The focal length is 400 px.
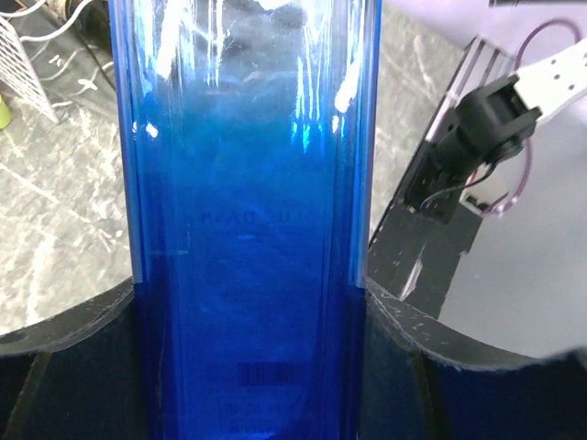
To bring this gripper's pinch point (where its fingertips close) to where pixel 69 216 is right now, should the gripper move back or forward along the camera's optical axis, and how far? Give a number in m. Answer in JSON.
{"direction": "forward", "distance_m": 0.280}

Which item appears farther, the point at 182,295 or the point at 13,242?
the point at 13,242

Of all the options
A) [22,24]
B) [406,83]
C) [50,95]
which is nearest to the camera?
[22,24]

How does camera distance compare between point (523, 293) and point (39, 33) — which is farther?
point (523, 293)

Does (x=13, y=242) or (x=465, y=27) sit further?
(x=465, y=27)

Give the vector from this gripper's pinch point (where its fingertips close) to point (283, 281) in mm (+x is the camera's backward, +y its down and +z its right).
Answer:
(39, -1, 10)

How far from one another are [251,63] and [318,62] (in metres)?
0.017

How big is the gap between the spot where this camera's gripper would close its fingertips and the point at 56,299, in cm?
34.5

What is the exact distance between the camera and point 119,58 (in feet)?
0.321

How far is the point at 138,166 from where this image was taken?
102 millimetres

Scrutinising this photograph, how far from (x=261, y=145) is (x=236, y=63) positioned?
2.1 cm

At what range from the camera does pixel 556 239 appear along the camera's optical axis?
0.591m

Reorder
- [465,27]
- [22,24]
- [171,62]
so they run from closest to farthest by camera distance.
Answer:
[171,62]
[22,24]
[465,27]

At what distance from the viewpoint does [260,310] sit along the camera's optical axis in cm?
9.6

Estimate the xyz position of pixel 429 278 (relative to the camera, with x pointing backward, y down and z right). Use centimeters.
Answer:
(-51.2, 7.4, 17.4)

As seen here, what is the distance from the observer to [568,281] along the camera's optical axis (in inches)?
22.39

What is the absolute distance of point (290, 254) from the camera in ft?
0.356

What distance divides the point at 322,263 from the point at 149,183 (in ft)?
0.169

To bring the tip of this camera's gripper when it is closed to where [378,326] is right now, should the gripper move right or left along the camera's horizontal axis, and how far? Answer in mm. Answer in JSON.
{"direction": "right", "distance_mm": 33}

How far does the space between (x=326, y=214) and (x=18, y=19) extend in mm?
463

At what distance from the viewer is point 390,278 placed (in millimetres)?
501

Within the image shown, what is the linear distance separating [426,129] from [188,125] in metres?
0.573

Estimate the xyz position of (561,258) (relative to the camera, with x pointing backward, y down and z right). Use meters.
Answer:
(-0.581, 0.055, 0.386)

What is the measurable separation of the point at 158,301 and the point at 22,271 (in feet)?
1.248

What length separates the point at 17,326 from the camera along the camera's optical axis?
377mm

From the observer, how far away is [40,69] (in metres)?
0.406

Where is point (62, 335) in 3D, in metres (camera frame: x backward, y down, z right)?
(-0.073, 0.022, -0.044)
